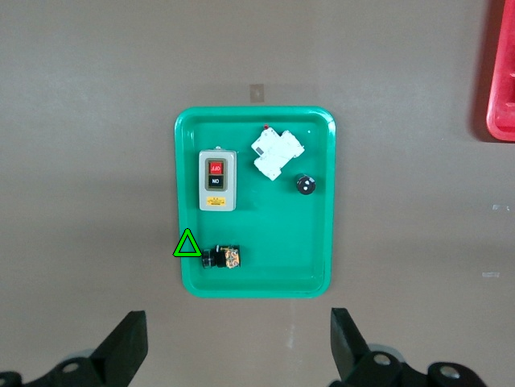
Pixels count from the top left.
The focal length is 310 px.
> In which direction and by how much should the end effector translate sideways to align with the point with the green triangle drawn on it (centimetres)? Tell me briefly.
That's 11.7 cm to the left.
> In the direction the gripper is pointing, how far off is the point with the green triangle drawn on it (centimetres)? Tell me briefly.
37.3 cm more.
